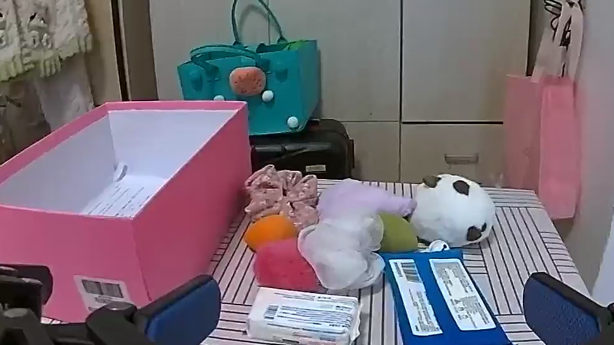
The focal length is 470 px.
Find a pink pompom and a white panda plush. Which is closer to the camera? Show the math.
Pink pompom: at (280, 266), depth ~ 37.0 cm
White panda plush: at (452, 213), depth ~ 43.1 cm
Depths: 37.0 < 43.1
Answer: pink pompom
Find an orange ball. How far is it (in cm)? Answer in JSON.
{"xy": [273, 226], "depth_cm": 42.6}
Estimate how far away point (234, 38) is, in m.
1.154
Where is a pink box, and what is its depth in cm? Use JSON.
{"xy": [125, 201], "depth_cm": 52.2}
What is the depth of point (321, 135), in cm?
113.0
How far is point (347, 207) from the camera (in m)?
0.459
